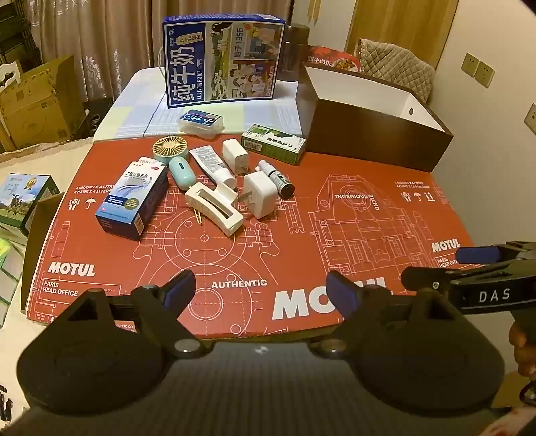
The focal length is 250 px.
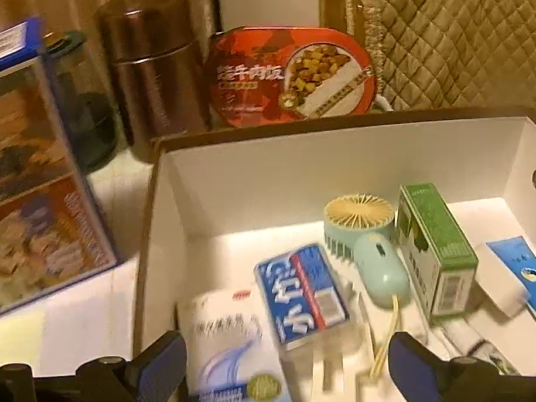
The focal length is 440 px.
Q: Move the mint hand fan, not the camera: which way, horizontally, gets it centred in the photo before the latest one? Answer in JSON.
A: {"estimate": "right"}
